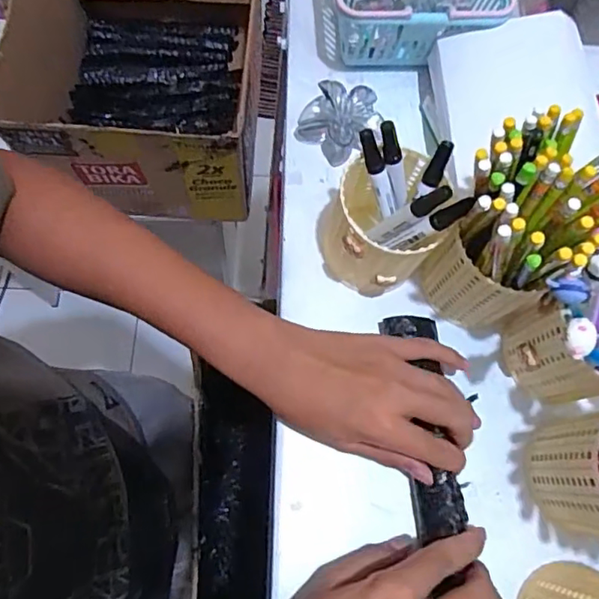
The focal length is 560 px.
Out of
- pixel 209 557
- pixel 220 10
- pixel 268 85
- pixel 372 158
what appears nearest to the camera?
pixel 372 158

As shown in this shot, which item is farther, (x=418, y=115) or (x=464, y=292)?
(x=418, y=115)

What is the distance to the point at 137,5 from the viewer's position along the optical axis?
87.6cm

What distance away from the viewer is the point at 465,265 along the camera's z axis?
389 millimetres

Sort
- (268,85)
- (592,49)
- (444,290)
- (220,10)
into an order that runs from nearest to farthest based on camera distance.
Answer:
(444,290) < (592,49) < (220,10) < (268,85)

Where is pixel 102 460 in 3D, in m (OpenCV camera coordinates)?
(-0.172, 0.139, 0.495)

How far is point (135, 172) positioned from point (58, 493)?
1.437 feet

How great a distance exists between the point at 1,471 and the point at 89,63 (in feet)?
2.397

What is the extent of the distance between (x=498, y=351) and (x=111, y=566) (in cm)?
36.3

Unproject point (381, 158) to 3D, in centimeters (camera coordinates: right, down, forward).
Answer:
(6.0, -10.3, 39.5)

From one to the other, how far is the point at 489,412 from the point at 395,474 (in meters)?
0.240

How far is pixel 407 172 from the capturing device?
0.418 meters

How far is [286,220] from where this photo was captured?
482 millimetres

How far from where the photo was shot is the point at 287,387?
1.287ft

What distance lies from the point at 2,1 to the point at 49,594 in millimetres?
1181

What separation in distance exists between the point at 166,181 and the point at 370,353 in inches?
18.80

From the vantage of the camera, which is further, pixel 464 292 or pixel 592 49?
pixel 592 49

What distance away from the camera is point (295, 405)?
15.48 inches

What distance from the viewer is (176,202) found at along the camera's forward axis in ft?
2.695

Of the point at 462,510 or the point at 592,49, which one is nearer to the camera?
the point at 462,510

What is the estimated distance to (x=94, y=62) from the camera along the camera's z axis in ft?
2.930

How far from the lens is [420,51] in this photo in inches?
20.13

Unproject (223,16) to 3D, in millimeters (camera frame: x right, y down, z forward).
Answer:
(-130, -483, 904)
